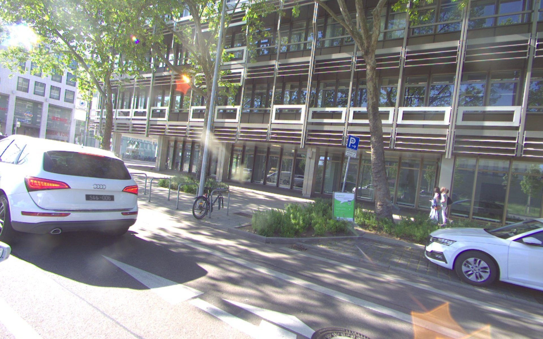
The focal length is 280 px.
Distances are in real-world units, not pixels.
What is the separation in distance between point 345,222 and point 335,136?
9328 mm

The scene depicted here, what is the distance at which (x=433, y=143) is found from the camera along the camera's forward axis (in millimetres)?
14223

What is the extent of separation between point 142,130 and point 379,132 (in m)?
21.3

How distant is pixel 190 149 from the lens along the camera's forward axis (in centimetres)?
2752

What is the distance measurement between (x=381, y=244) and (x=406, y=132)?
26.1ft

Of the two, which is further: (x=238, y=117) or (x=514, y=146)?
(x=238, y=117)

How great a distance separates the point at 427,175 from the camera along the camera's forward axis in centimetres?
2148

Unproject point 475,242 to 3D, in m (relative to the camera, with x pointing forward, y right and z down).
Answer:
(5.53, 4.01, 1.25)

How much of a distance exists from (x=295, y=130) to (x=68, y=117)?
218ft

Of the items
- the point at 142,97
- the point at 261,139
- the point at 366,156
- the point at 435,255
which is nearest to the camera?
the point at 435,255

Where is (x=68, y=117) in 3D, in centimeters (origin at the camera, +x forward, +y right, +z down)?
(6277, -4596, -1282)

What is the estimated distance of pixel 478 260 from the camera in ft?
18.0

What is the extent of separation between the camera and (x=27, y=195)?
3870 millimetres

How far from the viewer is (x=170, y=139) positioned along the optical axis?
2733 cm

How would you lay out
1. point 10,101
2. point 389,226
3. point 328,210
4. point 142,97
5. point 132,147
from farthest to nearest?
point 132,147 → point 10,101 → point 142,97 → point 328,210 → point 389,226

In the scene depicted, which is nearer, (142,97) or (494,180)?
(494,180)

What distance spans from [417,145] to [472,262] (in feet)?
33.7

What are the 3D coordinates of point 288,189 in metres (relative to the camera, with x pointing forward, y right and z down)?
(21.92, 1.28, 0.91)

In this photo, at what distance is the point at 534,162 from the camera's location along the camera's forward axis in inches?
497

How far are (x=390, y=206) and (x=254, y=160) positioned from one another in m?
14.7

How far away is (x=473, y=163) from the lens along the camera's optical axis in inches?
551

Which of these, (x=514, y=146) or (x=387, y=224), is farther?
(x=514, y=146)

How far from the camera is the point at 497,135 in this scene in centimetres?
1216
